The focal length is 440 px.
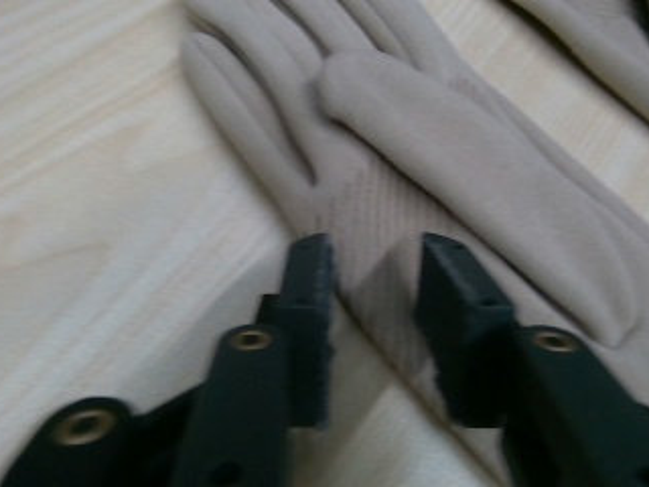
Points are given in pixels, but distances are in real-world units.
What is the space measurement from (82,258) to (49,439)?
65 mm

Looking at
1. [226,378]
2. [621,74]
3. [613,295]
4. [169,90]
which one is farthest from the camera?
[621,74]

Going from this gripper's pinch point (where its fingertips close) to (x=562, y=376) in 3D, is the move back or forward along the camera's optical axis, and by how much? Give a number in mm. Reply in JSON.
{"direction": "back", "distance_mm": 54}

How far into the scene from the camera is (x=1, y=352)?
101 millimetres

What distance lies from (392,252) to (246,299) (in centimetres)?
4.0

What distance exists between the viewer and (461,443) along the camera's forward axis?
0.105 m

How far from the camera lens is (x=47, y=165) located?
120 mm

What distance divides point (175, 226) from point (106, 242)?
0.017 m

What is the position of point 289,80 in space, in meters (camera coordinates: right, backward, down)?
(-0.010, -0.119, -0.044)

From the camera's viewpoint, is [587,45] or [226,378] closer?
[226,378]

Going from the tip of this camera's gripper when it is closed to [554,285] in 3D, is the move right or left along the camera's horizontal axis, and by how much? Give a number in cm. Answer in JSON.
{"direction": "right", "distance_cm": 4.0}

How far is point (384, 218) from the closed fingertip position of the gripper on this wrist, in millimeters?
15

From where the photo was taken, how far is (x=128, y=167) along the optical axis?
0.123 m

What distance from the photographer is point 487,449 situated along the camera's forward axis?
9.1 cm

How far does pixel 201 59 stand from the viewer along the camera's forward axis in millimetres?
121

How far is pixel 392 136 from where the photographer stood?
0.361ft

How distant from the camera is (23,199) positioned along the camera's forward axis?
0.115 metres

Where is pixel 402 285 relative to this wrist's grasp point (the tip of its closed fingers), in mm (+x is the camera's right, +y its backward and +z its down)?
(5, 14, 2)

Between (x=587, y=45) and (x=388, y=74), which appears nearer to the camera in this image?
(x=388, y=74)

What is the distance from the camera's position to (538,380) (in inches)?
2.35

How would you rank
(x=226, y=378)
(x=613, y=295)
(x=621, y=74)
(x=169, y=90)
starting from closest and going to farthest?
(x=226, y=378), (x=613, y=295), (x=169, y=90), (x=621, y=74)

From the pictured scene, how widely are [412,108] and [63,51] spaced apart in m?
0.106

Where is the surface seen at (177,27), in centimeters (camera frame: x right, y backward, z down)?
(-4.8, -14.4, -7.1)

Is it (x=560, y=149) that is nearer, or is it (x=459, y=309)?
(x=459, y=309)

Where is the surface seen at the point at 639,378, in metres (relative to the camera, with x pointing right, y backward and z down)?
(0.072, -0.097, 0.031)

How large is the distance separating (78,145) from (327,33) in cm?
7.9

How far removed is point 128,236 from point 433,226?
0.078m
